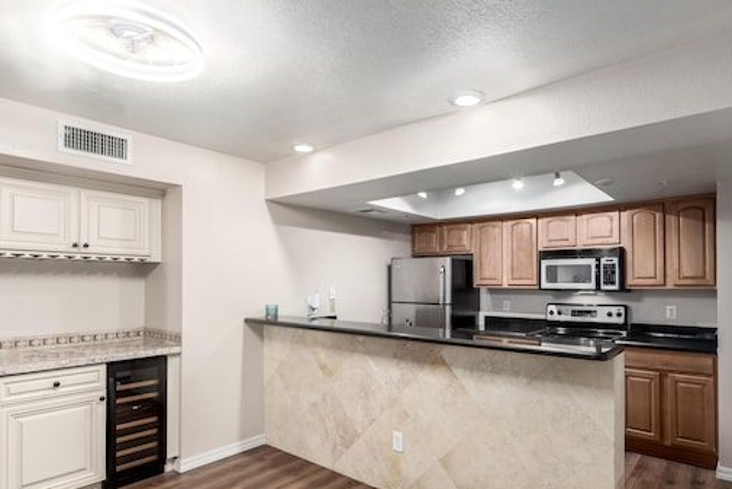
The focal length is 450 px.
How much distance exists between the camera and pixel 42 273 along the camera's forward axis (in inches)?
135

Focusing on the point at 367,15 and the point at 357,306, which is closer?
the point at 367,15

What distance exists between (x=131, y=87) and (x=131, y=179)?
1.02 metres

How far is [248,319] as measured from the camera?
385 cm

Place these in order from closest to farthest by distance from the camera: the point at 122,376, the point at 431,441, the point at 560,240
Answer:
1. the point at 431,441
2. the point at 122,376
3. the point at 560,240

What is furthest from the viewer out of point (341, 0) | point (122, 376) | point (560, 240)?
point (560, 240)

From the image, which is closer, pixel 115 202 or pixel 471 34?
pixel 471 34

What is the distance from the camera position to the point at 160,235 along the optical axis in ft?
12.3

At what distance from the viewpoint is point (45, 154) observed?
9.65ft

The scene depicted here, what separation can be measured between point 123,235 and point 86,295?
56cm

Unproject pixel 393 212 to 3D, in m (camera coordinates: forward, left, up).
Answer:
(4.76, -0.30, 0.33)

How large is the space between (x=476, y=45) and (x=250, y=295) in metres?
2.78

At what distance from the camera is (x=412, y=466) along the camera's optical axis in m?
2.79

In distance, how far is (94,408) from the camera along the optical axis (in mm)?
3066

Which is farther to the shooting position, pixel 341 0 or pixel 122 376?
pixel 122 376

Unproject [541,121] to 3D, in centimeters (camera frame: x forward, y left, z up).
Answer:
(229, -91, 63)

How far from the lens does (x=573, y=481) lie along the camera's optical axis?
82.6 inches

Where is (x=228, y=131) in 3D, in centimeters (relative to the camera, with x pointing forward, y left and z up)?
(322, 93, 77)

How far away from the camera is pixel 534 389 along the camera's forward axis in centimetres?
225

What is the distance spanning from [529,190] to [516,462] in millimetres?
3085

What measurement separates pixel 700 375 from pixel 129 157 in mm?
4439

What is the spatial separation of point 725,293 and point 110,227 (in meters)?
4.51

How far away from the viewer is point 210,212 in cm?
371
